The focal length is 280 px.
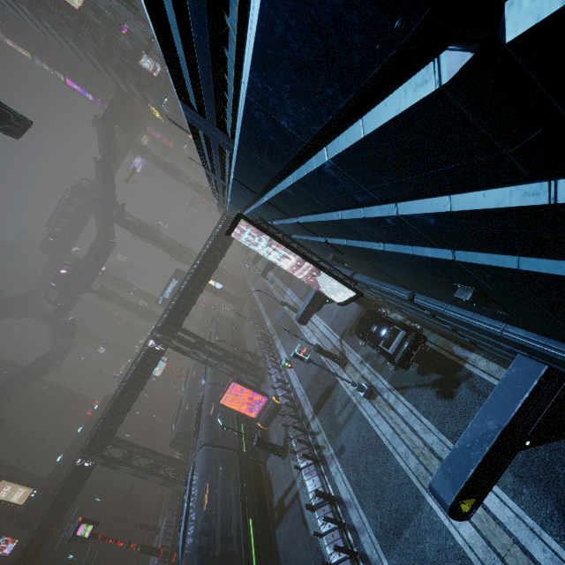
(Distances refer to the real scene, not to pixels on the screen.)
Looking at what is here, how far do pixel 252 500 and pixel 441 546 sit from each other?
12170mm

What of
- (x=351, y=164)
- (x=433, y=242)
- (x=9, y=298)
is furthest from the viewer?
(x=9, y=298)

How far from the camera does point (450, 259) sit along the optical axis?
3.34 metres

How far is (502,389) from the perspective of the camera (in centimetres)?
588

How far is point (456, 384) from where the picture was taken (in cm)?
1195

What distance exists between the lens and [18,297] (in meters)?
63.1

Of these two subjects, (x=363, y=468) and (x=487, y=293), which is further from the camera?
(x=363, y=468)

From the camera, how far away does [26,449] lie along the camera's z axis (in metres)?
46.8

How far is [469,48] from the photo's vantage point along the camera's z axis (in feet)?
3.98

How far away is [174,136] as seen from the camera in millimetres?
71500

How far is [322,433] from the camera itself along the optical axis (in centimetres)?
1752

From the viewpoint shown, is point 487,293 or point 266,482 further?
point 266,482

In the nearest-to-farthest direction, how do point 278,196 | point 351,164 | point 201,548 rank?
point 351,164
point 278,196
point 201,548

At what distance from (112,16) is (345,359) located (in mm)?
44303

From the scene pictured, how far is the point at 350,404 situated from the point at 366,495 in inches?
183

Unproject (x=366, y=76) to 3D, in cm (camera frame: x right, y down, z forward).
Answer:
(46, -112, 153)

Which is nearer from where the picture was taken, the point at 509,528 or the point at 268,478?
the point at 509,528

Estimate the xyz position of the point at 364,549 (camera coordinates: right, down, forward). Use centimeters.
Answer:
(337, 1103, 1166)

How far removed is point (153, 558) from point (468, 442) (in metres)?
39.6

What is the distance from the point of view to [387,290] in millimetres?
9484

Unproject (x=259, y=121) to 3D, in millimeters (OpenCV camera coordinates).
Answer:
(-228, -1635, 2867)

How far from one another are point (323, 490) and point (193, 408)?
24060 mm

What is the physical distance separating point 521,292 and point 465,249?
86 cm
